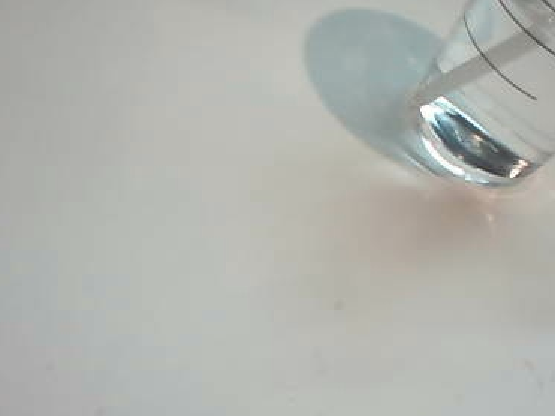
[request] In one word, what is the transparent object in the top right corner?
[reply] Glass
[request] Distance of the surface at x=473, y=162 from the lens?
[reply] 287 millimeters.
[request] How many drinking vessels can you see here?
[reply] Just one
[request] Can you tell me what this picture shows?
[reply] A clear glass with dark lines around it stands on a plain pale surface, casting a bluish-grey shadow.
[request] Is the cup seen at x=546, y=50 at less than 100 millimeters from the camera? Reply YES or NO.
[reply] NO.
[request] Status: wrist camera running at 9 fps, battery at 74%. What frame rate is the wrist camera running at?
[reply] The wrist camera is running at 9 fps.
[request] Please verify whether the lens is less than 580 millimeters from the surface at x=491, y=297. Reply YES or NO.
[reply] YES.
